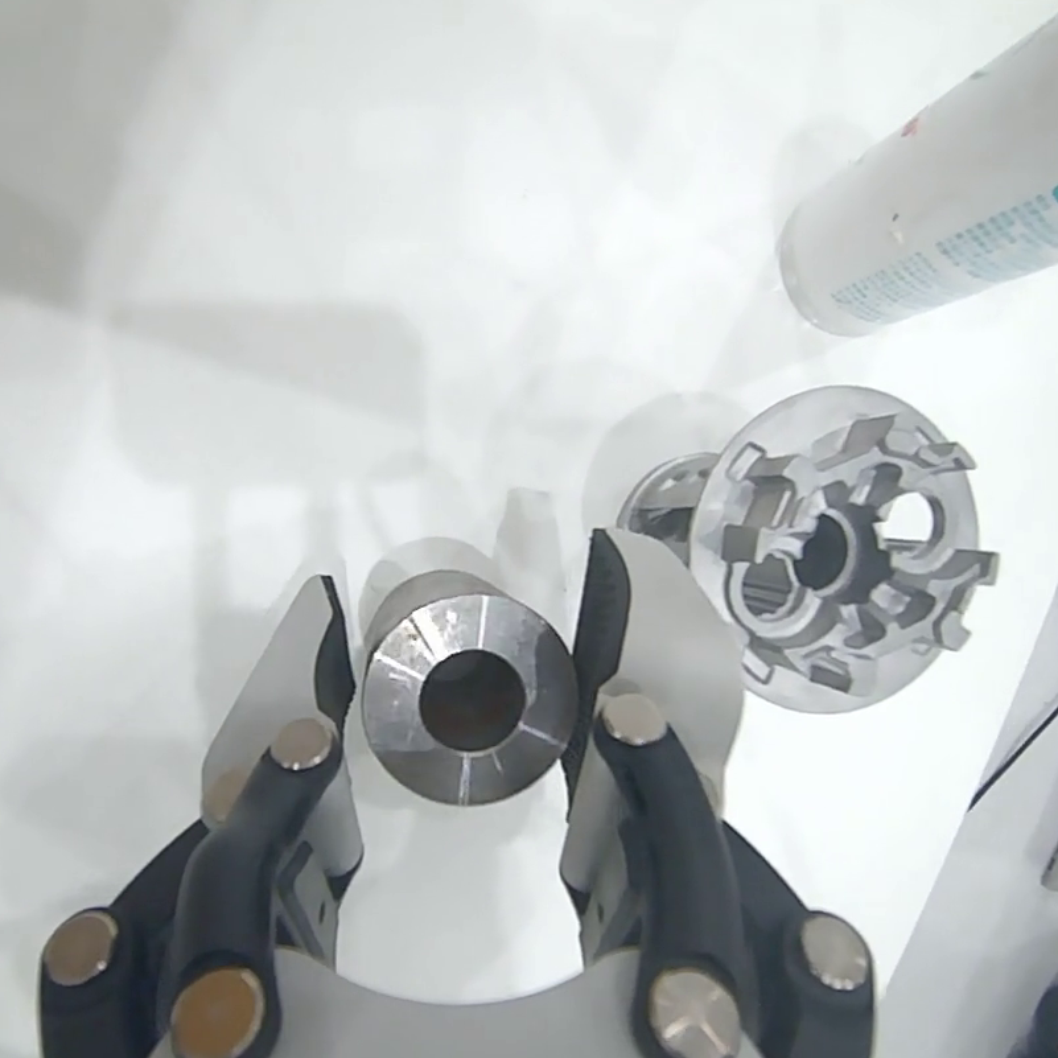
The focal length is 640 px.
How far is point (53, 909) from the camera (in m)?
0.152
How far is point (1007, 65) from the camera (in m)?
0.095
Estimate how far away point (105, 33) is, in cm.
13.1
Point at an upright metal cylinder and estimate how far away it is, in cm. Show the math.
Position in the image: (466, 700)
Edge pixels: (362, 678), (575, 700)
Size in the image = sqrt((575 - 362)^2 + (700 - 678)^2) = 214 px
True size ≈ 3.3 cm
Distance from the camera = focal length * true size / size in the image = 640 * 3.3 / 214 = 9.9 cm
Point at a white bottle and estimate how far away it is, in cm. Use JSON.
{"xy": [1036, 197], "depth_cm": 9.5}
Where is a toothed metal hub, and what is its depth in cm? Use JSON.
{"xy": [835, 572], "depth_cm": 11.3}
